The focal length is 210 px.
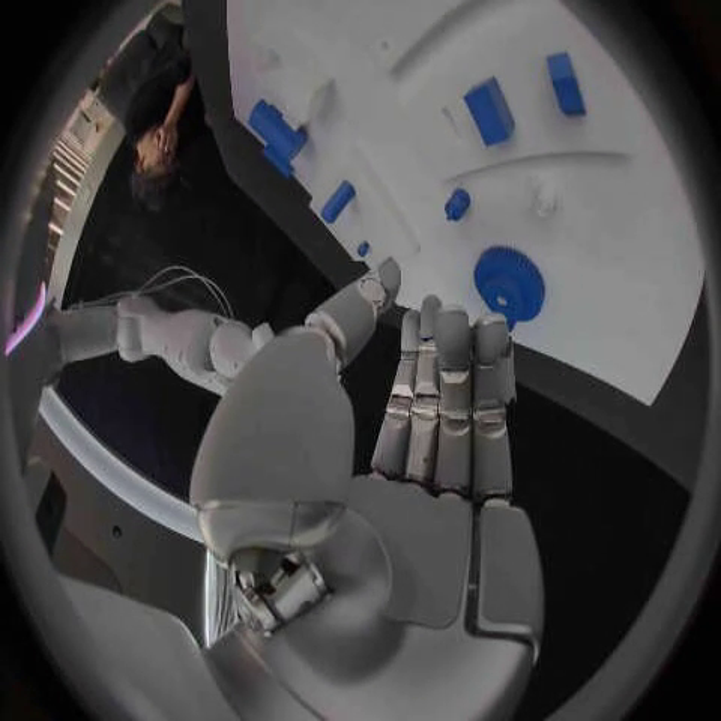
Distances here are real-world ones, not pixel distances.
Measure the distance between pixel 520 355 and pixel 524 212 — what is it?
0.589 feet

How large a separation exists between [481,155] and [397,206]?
10.8 centimetres

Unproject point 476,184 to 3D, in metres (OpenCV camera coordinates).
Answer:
(0.076, -0.095, 0.104)

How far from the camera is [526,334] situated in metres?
0.173

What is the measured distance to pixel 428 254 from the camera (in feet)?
0.683

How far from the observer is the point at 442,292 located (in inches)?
9.85

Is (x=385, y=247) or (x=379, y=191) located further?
(x=385, y=247)

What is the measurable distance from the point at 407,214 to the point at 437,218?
0.113 feet

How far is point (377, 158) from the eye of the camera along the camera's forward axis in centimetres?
14.3

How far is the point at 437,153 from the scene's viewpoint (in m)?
0.101

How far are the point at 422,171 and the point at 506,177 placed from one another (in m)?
0.064

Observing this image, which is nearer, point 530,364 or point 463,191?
point 463,191

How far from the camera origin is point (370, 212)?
19.9 cm

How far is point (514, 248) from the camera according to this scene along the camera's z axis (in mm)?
118

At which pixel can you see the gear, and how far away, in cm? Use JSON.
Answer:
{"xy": [503, 280], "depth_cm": 13.1}

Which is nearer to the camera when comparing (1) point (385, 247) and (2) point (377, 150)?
(2) point (377, 150)

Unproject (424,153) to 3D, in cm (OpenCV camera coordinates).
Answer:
(4.2, -11.5, 11.0)

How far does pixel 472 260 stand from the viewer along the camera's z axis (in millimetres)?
165
